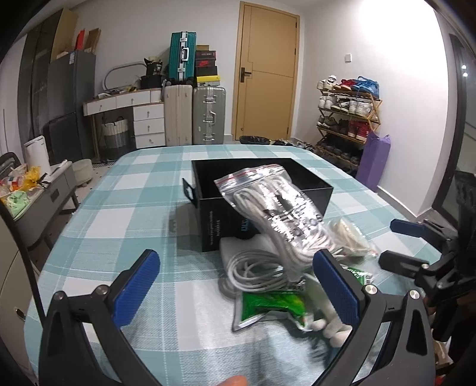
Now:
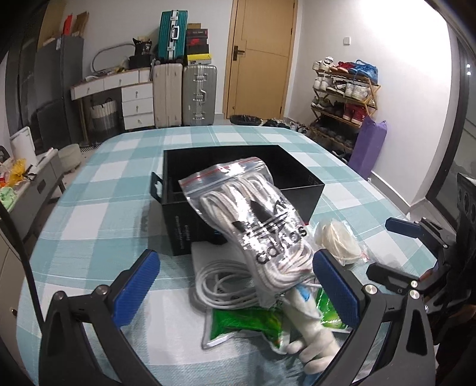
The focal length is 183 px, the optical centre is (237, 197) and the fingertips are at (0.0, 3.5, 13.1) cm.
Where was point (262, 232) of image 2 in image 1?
[287, 218]
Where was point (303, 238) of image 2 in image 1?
[320, 223]
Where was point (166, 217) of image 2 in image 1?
[202, 212]
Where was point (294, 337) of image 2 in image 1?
[317, 315]
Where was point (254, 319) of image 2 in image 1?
[281, 300]
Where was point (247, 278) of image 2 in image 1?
[273, 264]
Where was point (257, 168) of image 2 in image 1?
[278, 172]
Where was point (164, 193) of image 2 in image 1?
[199, 193]
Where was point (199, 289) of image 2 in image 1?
[230, 275]
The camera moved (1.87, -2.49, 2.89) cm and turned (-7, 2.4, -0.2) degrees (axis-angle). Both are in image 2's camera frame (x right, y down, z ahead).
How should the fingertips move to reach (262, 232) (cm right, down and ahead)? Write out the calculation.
Match in image 1: (287, 218)
Lens distortion: small
Without the rotation = (287, 218) rotated by (7, -2.4, 0.2) degrees = (279, 196)
Parallax in y = 196 − 232 = -36 px
Pixels from centre = 196 − 197 = -1 px
Depth = (focal length × move down − pixels from centre × move ahead) ÷ parallax = (183 × (-2.49) − (-1) × 2.89) ÷ (-36) = (-455.67 − (-2.89)) ÷ (-36) = -452.78 ÷ (-36) = 12.6 cm
Right of the camera = (x − centre x) × depth ÷ focal length = (262 − 237) × 12.6 ÷ 183 = 1.7 cm
Down from the camera = (y − centre y) × depth ÷ focal length = (232 − 197) × 12.6 ÷ 183 = 2.4 cm
From the fingertips = (right, down, depth) − fingertips = (1.7, 2.4, 12.6) − (0.0, 3.5, 13.1) = (1.7, -1.1, -0.5) cm
If I closed now, would that point be between the fingertips? maybe
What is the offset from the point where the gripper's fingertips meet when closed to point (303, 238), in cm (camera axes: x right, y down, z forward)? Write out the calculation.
Match in image 1: (320, 223)
Lens distortion: small
Without the rotation = (320, 223) rotated by (7, -2.4, 0.2) degrees = (310, 200)
Parallax in y = 200 − 238 = -38 px
Pixels from centre = 200 − 197 = 3 px
Depth = (focal length × move down − pixels from centre × move ahead) ÷ parallax = (183 × (-2.49) − 3 × 2.89) ÷ (-38) = (-455.67 − 8.67) ÷ (-38) = -464.34 ÷ (-38) = 12.2 cm
Right of the camera ≈ 4.7 cm
Down from the camera ≈ 2.9 cm
From the fingertips = (right, down, depth) − fingertips = (4.7, 2.9, 12.2) − (0.0, 3.5, 13.1) = (4.7, -0.6, -0.9) cm
If I closed now, would that point be between the fingertips? maybe
